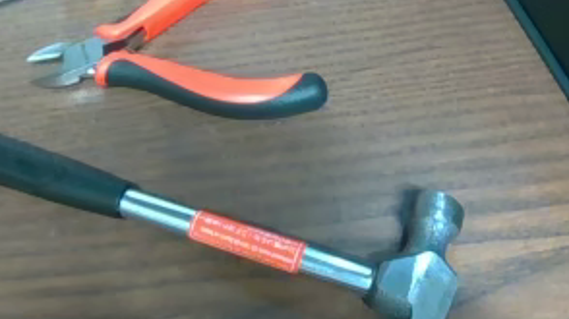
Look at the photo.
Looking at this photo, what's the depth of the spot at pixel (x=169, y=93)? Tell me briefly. Somewhere near 218 mm.
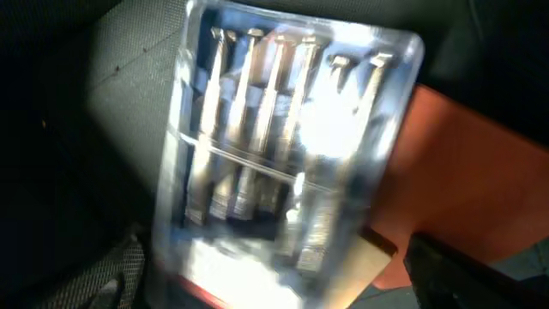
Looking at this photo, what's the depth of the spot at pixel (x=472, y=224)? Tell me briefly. Somewhere near 86 mm.
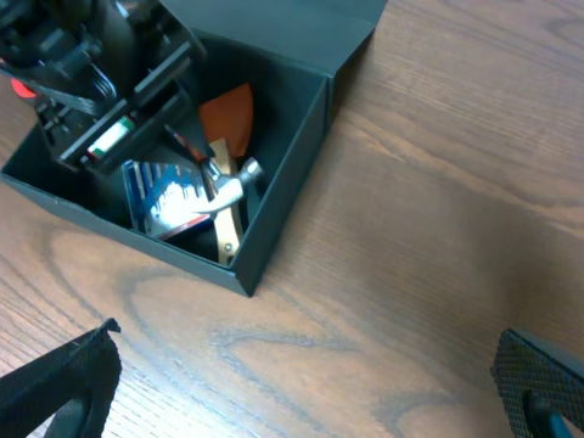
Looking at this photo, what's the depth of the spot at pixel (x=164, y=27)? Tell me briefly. Somewhere near 224 mm.
